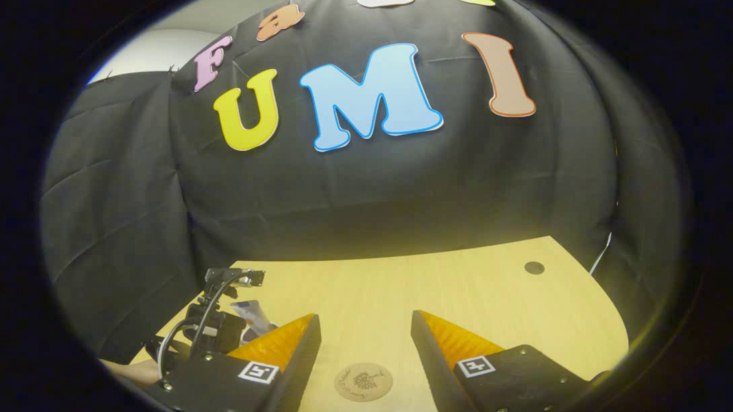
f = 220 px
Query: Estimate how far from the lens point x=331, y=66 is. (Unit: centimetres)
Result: The depth is 51.3 cm.
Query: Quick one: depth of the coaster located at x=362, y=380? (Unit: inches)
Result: The coaster located at x=362, y=380 sits about 9.1 in away.
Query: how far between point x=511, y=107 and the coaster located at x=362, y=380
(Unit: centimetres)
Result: They're about 70.3 cm apart.
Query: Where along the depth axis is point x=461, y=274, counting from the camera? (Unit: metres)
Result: Roughly 0.454 m from the viewpoint.
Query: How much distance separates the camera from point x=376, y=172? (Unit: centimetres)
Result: 57.0 cm, roughly.
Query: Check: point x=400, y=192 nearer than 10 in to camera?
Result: no
